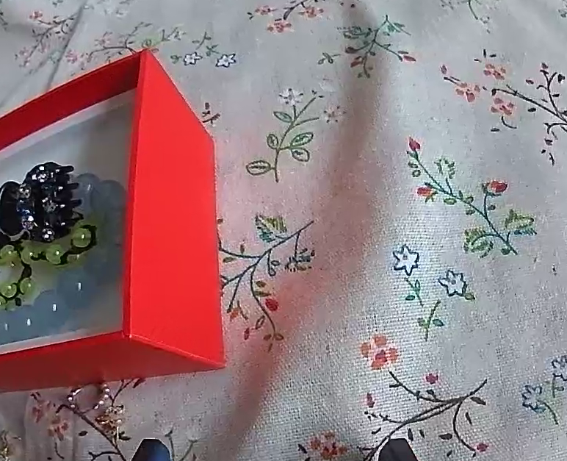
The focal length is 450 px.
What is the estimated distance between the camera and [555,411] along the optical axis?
11.4 cm

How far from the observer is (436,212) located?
14.8 centimetres

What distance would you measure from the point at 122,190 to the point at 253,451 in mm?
88

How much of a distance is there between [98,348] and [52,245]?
0.149 feet

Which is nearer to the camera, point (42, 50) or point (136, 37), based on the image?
point (136, 37)

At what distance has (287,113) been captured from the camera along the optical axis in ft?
0.60

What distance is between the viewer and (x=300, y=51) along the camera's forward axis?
19.6 cm

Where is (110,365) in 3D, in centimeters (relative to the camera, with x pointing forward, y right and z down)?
(12.3, -5.2, 3.8)

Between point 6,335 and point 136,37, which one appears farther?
point 136,37

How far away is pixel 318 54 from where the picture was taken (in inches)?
7.62

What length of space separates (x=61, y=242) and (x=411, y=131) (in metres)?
0.12

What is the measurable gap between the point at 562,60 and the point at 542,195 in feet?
0.26

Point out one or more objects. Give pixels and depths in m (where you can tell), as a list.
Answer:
- blue bead bracelet (48, 316)
- red box (173, 220): 0.129 m

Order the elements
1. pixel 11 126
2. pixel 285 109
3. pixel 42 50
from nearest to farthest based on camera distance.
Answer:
pixel 11 126 < pixel 285 109 < pixel 42 50

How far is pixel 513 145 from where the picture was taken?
15.5 cm

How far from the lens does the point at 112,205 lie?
12.8 centimetres

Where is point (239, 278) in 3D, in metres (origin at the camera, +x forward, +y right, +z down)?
(0.158, -0.015, 0.017)

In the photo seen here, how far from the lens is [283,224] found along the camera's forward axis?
0.16 m
